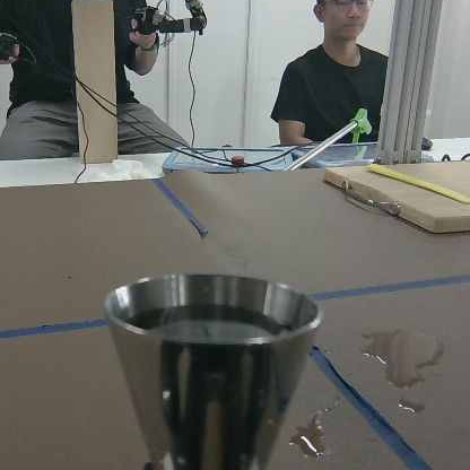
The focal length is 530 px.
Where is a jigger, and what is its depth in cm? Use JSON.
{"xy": [210, 379], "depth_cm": 14.6}
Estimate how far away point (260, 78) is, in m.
2.772
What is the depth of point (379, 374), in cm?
31.5
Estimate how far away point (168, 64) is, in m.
2.644
